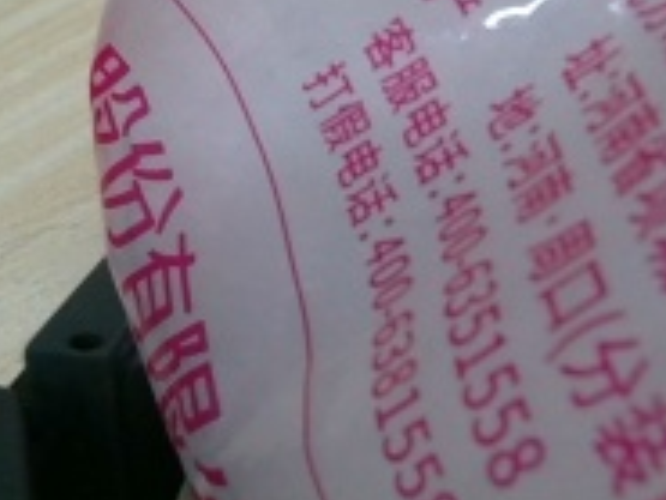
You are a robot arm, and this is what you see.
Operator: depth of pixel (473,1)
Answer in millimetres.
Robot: Around 69 millimetres.
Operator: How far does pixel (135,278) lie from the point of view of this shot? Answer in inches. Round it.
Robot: Around 3 inches.
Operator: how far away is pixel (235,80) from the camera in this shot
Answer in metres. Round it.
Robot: Around 0.07 metres.
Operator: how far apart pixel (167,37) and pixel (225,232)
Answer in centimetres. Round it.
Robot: Around 2 centimetres.
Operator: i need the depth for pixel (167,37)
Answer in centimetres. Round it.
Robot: Around 8 centimetres.
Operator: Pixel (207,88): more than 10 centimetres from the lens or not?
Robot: Nope.
